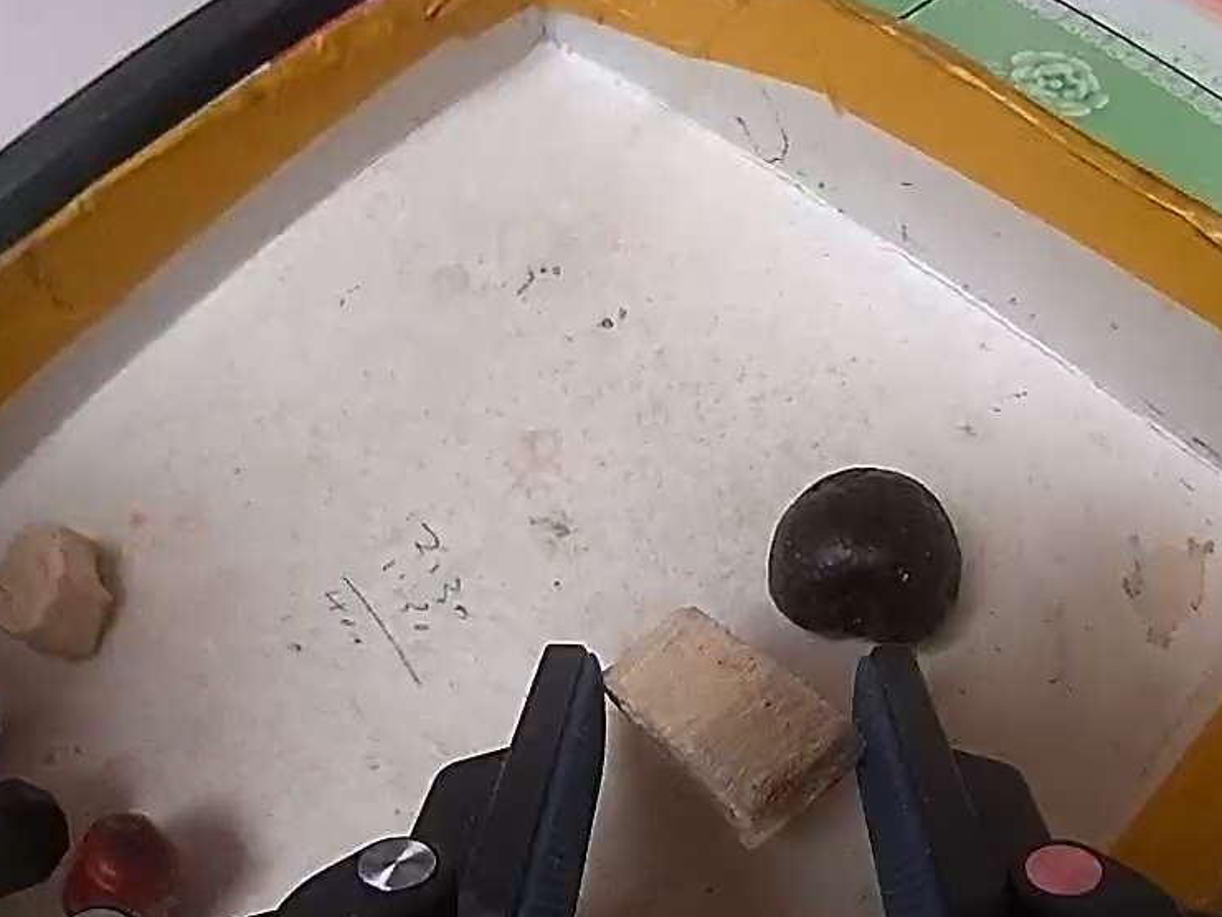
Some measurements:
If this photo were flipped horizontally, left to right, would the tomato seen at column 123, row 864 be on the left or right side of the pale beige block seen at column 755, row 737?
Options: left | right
right
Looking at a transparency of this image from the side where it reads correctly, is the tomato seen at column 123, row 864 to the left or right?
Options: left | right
left
